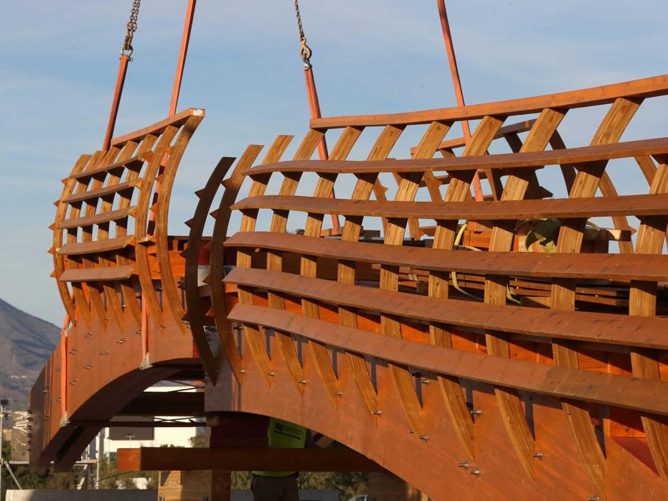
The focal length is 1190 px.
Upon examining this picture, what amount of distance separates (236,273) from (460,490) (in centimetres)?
351

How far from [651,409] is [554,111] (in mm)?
1856

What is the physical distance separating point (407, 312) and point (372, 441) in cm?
138

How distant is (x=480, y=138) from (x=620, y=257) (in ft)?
5.49

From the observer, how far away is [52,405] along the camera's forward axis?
17283mm

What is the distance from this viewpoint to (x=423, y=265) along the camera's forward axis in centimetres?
685

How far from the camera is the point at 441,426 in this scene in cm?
726

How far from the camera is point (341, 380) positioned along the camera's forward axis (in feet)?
28.5

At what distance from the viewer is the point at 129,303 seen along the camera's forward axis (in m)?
12.7

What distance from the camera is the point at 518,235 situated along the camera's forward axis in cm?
799

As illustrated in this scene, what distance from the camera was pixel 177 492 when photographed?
1863cm

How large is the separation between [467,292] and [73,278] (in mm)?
7714

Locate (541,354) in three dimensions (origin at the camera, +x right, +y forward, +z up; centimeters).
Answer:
(109, 627, -55)

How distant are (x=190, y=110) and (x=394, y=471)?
4563 mm

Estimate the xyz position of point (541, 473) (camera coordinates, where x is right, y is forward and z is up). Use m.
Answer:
(1.08, 6.20, -1.16)

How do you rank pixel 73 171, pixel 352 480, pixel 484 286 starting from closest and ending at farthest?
pixel 484 286 < pixel 73 171 < pixel 352 480

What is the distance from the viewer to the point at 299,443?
49.9 ft

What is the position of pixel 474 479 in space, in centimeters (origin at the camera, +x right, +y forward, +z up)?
(81, 686, -132)

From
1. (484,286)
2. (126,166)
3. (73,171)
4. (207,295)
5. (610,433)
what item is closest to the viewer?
(610,433)

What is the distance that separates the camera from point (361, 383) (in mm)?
8225

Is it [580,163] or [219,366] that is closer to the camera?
[580,163]

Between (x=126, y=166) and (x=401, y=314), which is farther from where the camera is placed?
(x=126, y=166)

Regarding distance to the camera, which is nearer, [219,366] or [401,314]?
[401,314]
